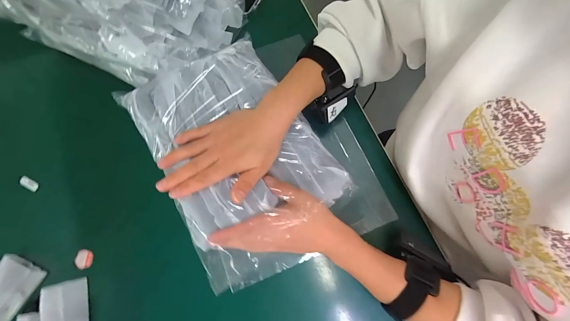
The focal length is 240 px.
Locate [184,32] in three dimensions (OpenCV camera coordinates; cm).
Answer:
(-14.8, -18.9, 35.7)

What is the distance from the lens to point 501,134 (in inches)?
7.72

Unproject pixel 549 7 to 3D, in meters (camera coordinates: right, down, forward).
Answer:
(0.169, -0.097, 0.155)

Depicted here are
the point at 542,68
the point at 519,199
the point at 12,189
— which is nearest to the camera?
the point at 542,68

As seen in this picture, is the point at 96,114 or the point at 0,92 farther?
the point at 0,92

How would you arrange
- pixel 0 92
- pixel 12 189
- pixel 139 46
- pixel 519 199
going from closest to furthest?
pixel 519 199, pixel 139 46, pixel 12 189, pixel 0 92

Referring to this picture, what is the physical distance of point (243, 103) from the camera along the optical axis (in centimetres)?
33.9

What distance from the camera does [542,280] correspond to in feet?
0.600

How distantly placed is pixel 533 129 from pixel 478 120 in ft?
0.133

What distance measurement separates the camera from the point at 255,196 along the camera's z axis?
0.305 m

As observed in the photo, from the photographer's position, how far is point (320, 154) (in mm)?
338

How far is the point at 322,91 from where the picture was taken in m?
0.318

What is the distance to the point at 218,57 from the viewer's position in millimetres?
353

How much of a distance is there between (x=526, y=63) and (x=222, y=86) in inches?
12.40

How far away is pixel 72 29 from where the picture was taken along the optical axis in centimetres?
31.4

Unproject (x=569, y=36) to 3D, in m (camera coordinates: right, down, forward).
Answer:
(0.180, -0.078, 0.153)

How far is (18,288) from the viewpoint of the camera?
309 millimetres

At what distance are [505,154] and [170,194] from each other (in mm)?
331

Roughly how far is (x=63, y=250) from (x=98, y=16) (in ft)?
1.043

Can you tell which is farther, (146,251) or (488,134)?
(146,251)

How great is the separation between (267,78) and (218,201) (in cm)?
18.5

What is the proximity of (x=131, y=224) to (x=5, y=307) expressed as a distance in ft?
0.514
